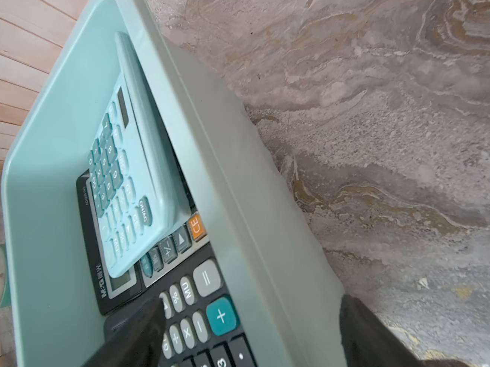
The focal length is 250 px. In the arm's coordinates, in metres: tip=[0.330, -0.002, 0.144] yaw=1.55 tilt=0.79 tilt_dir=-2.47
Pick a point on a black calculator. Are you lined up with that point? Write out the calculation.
Black calculator: pixel (209, 339)
Spot straight below the gripper: (258, 309)
Gap right in the picture: about -0.063 m
Gap up in the picture: about -0.043 m
Picture right, in the arm's axes = (cos(yaw), sin(yaw)) = (cos(1.55), sin(1.55)) = (0.021, 1.000)
Picture up, in the arm's axes = (-sin(yaw), cos(yaw)) = (-1.000, 0.021)
Move = gap right * picture right + gap up * picture up = -0.063 * (0.021, 1.000) + (-0.043) * (-1.000, 0.021) = (0.042, -0.064) m
Goal = tip + move = (0.330, -0.002) + (0.042, -0.064) = (0.372, -0.066) m
Distance to move = sqrt(0.042^2 + (-0.064)^2) = 0.077 m
Lined up (within 0.02 m)? 0.077 >= 0.02, so no
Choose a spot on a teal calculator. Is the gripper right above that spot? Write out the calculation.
Teal calculator: pixel (126, 170)
Spot straight below the gripper: (258, 309)
Gap right in the picture: about -0.120 m
Gap up in the picture: about 0.059 m
Picture right, in the arm's axes = (cos(yaw), sin(yaw)) = (cos(1.55), sin(1.55)) = (0.021, 1.000)
Picture up, in the arm's axes = (-sin(yaw), cos(yaw)) = (-1.000, 0.021)
Move = gap right * picture right + gap up * picture up = -0.120 * (0.021, 1.000) + 0.059 * (-1.000, 0.021) = (-0.062, -0.119) m
Goal = tip + move = (0.330, -0.002) + (-0.062, -0.119) = (0.268, -0.121) m
Distance to move = sqrt((-0.062)^2 + (-0.119)^2) = 0.134 m
Lined up (within 0.02 m)? 0.134 >= 0.02, so no
